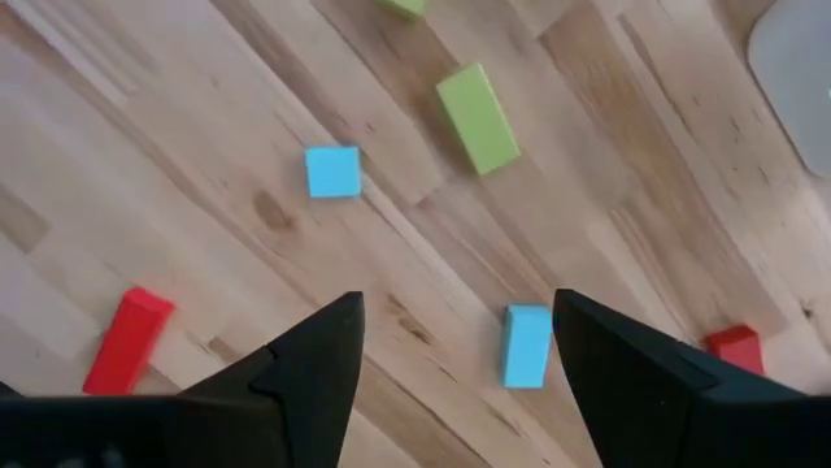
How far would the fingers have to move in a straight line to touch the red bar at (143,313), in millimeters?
268 mm
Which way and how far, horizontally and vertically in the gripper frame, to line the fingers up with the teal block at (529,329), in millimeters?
64 mm right; 111 mm down
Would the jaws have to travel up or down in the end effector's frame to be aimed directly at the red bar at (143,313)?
down
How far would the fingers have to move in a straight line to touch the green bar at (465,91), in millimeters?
173 mm
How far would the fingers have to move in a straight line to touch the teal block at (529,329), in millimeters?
204 mm
